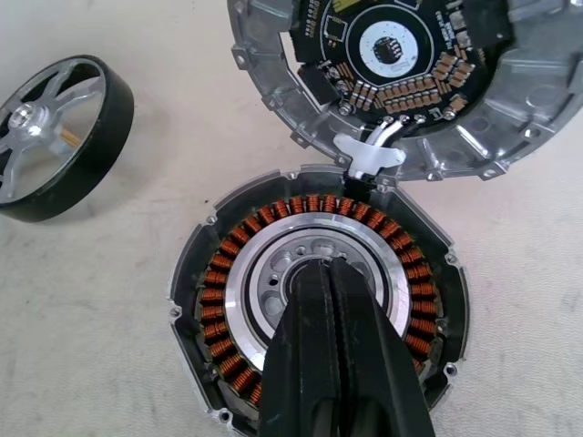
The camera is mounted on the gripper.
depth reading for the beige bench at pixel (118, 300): 13.9 cm
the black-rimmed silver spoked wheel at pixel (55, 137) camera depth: 14.6 cm
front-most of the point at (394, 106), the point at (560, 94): The point at (560, 94)
